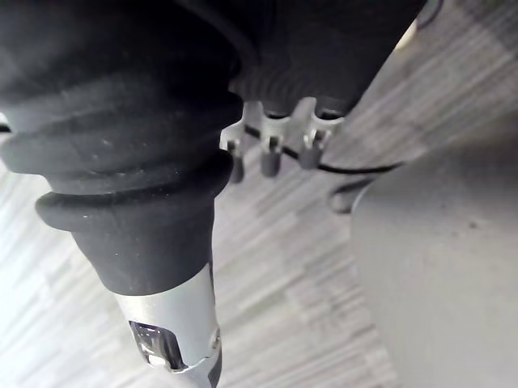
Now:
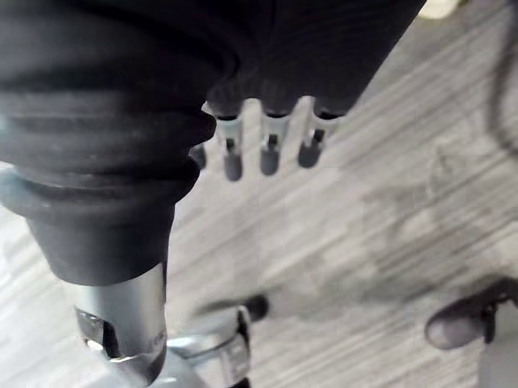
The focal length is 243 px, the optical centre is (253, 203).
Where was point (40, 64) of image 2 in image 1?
on the gripper
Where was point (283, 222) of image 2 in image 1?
[255, 258]
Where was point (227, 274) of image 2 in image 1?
hidden
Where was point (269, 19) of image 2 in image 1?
on the gripper
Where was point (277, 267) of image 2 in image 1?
[251, 297]
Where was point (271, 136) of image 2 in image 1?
on the gripper
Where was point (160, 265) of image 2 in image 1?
on the gripper
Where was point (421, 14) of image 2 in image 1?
hidden
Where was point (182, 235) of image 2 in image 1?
hidden
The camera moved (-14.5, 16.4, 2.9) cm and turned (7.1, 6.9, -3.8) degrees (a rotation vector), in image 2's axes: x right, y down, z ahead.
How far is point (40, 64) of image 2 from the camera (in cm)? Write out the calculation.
In image 1: it moves with the camera, so can't triangulate
Depth by eye ≈ 3.4 cm
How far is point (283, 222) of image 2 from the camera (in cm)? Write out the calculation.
In image 1: (255, 258)
Lens distortion: small
Without the rotation = (255, 258) rotated by (-7.1, -6.9, 3.8) degrees = (220, 290)
Disparity in y = 290 − 222 = 68 px
Pixels from centre = 290 − 203 = 87 px
Depth = (focal length × move down − pixels from centre × move ahead) / disparity = (243 × 16.4 − 87 × 2.9) / 68 = (3985.2 − 252.3) / 68 = 3732.9 / 68 = 54.9 cm
